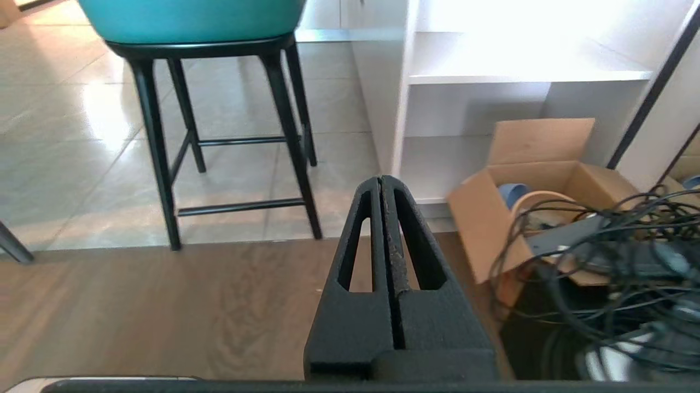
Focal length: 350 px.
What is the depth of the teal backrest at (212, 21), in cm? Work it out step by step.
Real size: about 36.4 cm
Edge pixels: (91, 21), (298, 21)
Size in the image = 298 - 91 = 207 px
Depth = focal length * real size / size in the image = 350 * 36.4 / 207 = 61.5 cm
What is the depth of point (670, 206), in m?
0.61
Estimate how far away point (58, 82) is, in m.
1.91
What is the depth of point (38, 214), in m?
1.10
